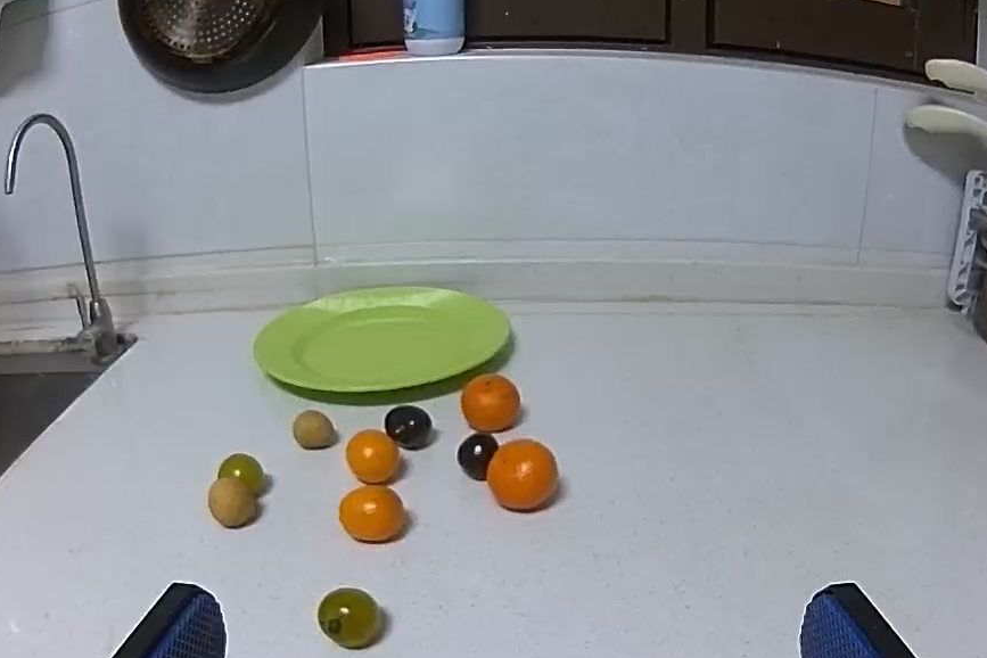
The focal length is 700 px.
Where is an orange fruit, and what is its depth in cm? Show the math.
Pixel: (525, 471)
Edges: (485, 474), (557, 474)
Size in pixels = 557 − 485 = 72 px
Physical size ≈ 4.0 cm
Depth = focal length × physical size ÷ size in pixels = 700 × 4.0 ÷ 72 = 38.9 cm
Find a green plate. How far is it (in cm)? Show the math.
Pixel: (392, 338)
Edges: (253, 349), (509, 331)
Size in pixels = √((509 − 253)² + (349 − 331)²) = 257 px
Physical size ≈ 21.9 cm
Depth = focal length × physical size ÷ size in pixels = 700 × 21.9 ÷ 257 = 59.6 cm
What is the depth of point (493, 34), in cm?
66.4
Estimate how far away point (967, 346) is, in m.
0.614
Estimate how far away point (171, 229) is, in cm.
68.0
